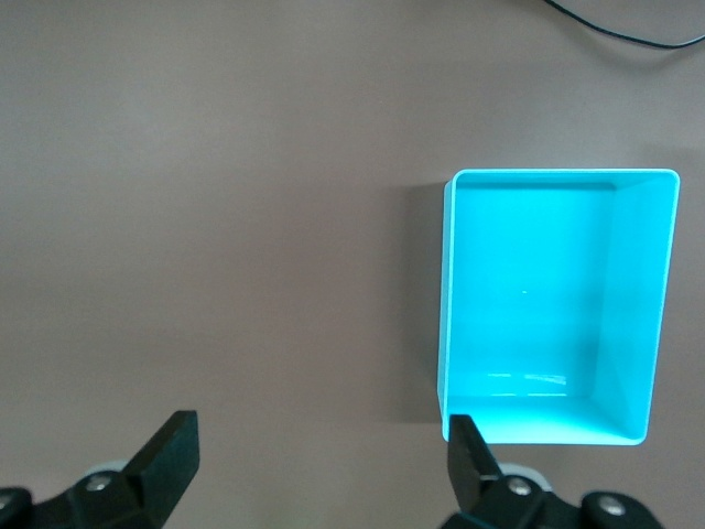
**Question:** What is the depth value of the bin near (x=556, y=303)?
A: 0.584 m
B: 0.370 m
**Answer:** A

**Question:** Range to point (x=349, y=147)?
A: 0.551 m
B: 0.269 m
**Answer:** A

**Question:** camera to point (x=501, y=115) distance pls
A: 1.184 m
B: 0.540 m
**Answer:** B

